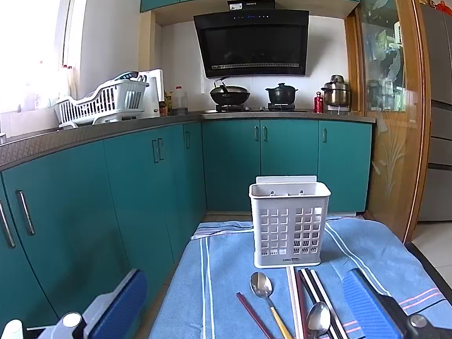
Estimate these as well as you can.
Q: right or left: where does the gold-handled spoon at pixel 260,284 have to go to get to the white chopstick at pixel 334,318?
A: right
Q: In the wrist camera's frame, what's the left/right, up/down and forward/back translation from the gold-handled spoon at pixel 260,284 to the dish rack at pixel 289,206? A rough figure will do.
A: right 0.05 metres, up 0.14 metres, forward 0.01 metres
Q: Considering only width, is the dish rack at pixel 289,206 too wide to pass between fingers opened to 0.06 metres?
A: yes
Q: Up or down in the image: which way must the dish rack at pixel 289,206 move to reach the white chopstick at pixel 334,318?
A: down
